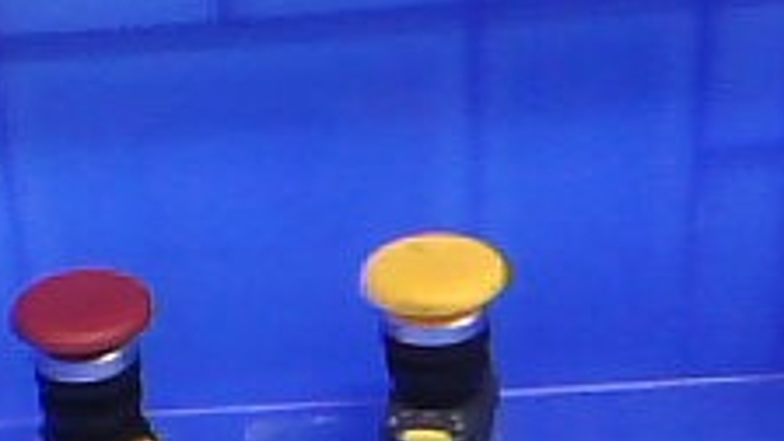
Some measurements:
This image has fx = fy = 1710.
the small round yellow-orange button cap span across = 37mm
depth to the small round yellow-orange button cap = 448mm
